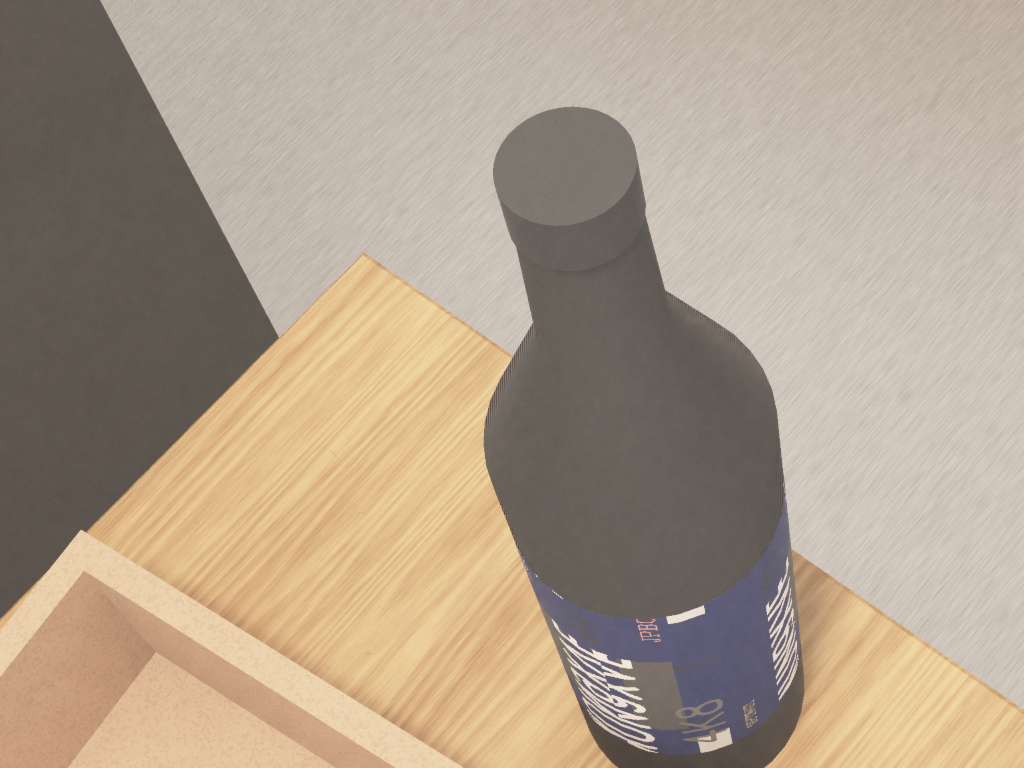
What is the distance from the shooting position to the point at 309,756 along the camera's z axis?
0.66 meters

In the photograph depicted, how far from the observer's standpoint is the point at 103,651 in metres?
0.66

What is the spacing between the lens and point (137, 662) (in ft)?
2.24

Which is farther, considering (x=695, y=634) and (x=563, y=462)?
(x=695, y=634)

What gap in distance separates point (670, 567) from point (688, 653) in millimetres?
57

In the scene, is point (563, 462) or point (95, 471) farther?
point (95, 471)

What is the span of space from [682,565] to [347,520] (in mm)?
248

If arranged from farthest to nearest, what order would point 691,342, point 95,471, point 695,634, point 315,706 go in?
point 95,471
point 315,706
point 695,634
point 691,342

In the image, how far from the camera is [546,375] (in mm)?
450

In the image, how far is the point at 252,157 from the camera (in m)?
2.02

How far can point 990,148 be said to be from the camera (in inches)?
73.53

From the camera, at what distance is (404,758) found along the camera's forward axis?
57.8 centimetres

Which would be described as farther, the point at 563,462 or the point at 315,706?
the point at 315,706

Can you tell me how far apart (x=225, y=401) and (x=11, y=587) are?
28.6 centimetres

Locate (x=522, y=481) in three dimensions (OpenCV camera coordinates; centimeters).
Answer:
(0.3, 2.4, 47.7)

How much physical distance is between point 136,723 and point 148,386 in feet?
1.04

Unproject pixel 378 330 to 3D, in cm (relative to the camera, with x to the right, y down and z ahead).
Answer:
(-5.2, -2.1, 74.6)

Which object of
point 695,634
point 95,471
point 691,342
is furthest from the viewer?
point 95,471

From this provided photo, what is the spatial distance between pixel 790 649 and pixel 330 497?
0.20m

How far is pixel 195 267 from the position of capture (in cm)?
94.5

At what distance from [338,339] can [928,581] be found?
40.37 inches

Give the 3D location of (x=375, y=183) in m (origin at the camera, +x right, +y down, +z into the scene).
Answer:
(-0.140, -0.206, 1.972)

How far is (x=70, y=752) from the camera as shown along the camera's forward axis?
0.67m
